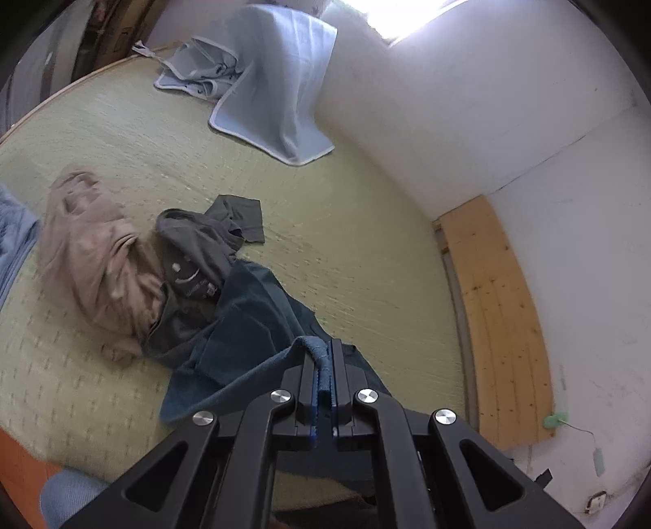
Question: am i right that the dark grey shirt @ [203, 252] is further from camera than the pale green woven mat @ [346, 228]
[a] No
[b] Yes
Answer: a

Question: the point at [491, 280] further than 700 mm from cam
[a] No
[b] Yes
Answer: b

Question: I'd like to know which is nearer the camera: the point at [373, 428] or the light blue towel-like blanket @ [280, 81].
[a] the light blue towel-like blanket @ [280, 81]
[b] the point at [373, 428]
Answer: b

